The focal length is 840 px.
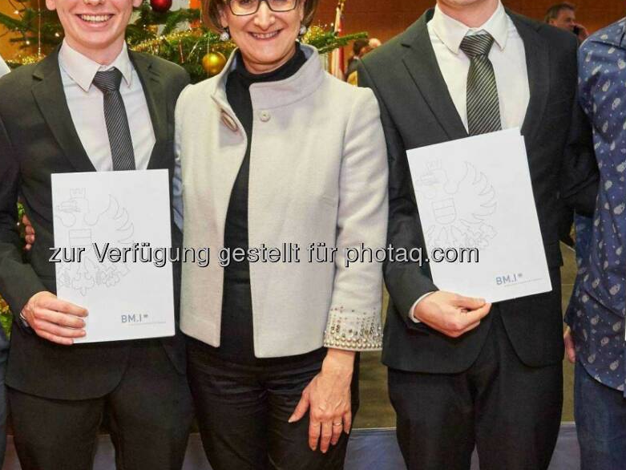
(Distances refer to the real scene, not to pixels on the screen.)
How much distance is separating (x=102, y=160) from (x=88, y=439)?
569mm

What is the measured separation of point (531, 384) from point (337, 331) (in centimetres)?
41

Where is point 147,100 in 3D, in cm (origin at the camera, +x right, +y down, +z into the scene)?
(-35, -28, 174)

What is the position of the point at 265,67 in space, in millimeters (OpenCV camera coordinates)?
(-98, -347, 1719)

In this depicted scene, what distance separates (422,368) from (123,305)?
0.61 meters

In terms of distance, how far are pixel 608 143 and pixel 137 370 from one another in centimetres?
105

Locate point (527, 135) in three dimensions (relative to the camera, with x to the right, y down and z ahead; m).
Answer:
(0.43, -0.20, 1.69)

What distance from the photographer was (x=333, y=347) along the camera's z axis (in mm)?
1678

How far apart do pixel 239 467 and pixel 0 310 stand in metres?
1.32

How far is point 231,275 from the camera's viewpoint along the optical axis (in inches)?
66.1

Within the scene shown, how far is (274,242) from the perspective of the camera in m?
1.66

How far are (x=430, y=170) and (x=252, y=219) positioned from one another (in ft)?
1.19

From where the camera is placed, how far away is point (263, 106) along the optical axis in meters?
1.70

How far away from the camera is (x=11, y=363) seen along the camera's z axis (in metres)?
1.72

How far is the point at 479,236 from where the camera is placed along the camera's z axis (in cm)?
167

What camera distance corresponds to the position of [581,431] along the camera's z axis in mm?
1812

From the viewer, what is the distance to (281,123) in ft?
5.55

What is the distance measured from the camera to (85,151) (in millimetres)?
1652
